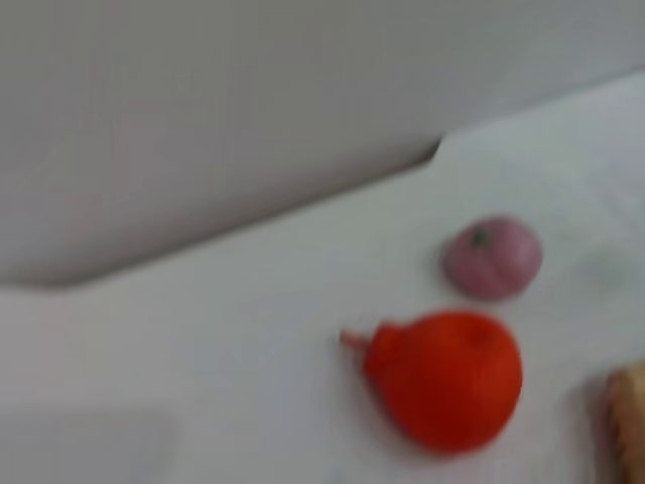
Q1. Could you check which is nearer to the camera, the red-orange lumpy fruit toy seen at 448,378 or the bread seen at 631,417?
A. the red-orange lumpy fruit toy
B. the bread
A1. A. the red-orange lumpy fruit toy

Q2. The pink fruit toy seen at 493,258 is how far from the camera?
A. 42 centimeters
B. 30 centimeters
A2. A. 42 centimeters

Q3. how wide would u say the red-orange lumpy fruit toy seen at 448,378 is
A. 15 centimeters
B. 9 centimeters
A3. B. 9 centimeters

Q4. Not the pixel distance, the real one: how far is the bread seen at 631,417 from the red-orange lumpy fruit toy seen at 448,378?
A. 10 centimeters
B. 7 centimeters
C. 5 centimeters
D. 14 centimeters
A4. D. 14 centimeters

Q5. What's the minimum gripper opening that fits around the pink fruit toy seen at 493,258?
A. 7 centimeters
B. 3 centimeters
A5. A. 7 centimeters

